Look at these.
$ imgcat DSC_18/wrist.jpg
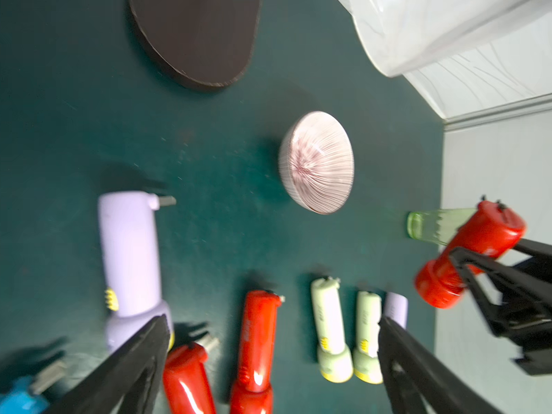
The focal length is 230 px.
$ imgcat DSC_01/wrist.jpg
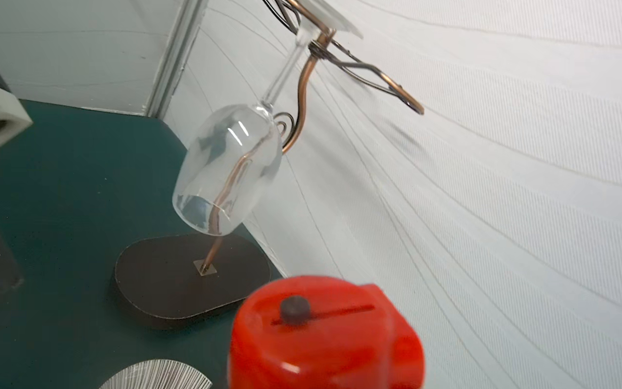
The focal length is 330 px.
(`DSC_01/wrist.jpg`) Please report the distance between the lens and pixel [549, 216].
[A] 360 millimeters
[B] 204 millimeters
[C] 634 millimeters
A
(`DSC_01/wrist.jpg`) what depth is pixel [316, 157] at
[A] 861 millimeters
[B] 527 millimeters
B
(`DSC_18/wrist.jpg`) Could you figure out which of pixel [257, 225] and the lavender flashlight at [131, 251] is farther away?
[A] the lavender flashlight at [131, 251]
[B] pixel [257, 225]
B
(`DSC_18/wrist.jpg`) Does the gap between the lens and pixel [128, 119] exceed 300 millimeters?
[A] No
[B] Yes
A
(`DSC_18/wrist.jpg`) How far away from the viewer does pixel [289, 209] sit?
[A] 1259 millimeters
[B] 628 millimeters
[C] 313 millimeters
C
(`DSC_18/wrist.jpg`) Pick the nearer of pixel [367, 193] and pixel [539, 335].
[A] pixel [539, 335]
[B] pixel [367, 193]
A
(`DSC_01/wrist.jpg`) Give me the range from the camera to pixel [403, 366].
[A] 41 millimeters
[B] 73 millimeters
B
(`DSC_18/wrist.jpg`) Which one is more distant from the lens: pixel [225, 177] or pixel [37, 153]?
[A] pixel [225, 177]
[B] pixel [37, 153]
A
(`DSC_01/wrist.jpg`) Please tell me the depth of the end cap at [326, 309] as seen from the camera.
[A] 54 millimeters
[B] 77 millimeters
B
